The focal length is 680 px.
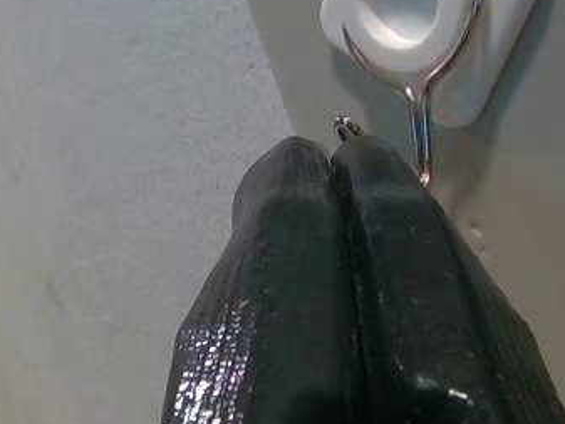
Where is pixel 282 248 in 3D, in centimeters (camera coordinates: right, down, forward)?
(0.0, 0.3, 6.8)

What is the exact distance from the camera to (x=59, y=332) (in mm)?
387

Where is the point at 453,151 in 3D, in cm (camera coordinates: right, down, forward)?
(3.3, -1.2, 13.1)

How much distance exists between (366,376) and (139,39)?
0.169 m

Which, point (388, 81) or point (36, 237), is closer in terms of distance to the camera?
point (388, 81)

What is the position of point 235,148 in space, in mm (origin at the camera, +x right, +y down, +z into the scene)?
(-14, -19, 195)

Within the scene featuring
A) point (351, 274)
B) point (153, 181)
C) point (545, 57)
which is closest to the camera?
point (351, 274)

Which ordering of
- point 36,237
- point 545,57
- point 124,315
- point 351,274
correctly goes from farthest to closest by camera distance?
point 36,237 → point 124,315 → point 545,57 → point 351,274

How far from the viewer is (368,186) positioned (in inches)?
3.18

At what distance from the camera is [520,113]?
11.7cm

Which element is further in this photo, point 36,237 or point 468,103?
point 36,237

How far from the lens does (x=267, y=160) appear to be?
0.089 meters

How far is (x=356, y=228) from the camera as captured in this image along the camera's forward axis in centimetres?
7.5

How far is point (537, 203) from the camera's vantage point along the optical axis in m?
0.120

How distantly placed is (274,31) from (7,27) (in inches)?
6.86

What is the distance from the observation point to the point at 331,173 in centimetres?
9.1

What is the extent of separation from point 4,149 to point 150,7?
18.5 centimetres

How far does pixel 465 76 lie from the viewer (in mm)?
116

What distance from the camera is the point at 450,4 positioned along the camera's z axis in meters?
0.105

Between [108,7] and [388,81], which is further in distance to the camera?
[108,7]

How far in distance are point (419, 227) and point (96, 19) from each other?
0.606 ft

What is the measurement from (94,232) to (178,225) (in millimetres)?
74
